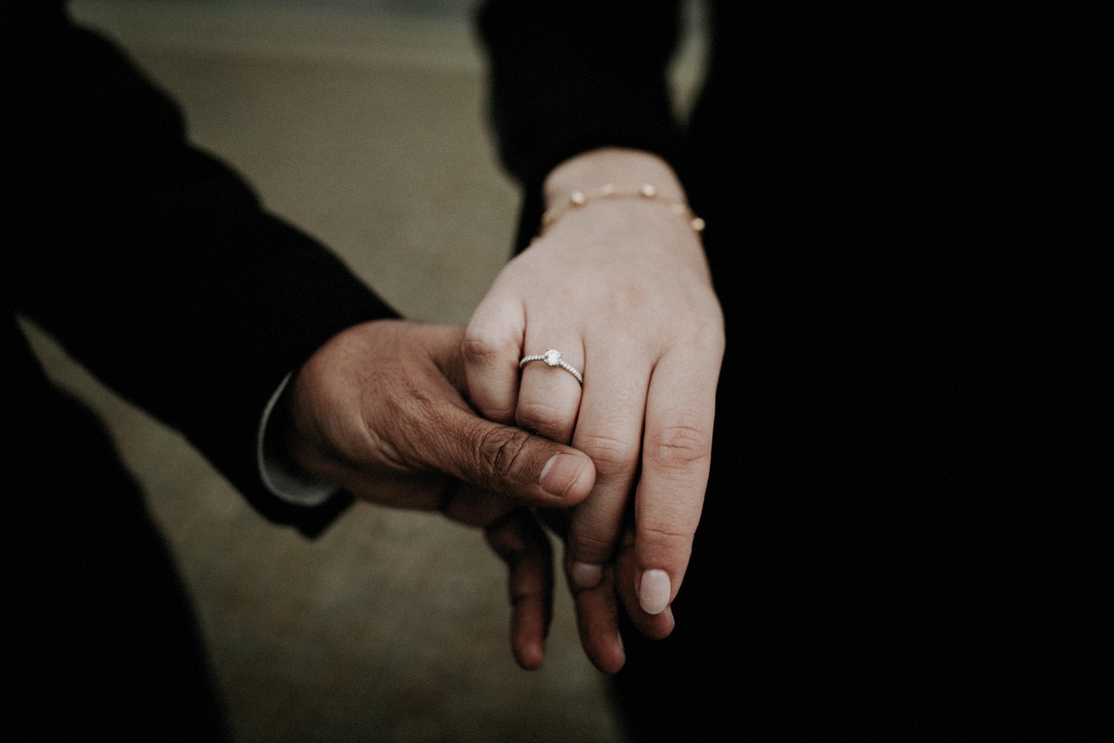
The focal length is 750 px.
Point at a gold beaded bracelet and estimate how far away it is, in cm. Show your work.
Position in the image: (621, 194)
Opposite edges: (543, 214), (703, 220)
Apparent size = sqrt((703 - 543)^2 + (220 - 214)^2) = 160 px
Actual size ≈ 5.8 cm
Distance from the camera = focal length * actual size / apparent size = 750 * 5.8 / 160 = 27.2 cm
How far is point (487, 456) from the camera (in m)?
0.205
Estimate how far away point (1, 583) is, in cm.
19.8
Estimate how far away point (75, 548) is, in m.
0.219
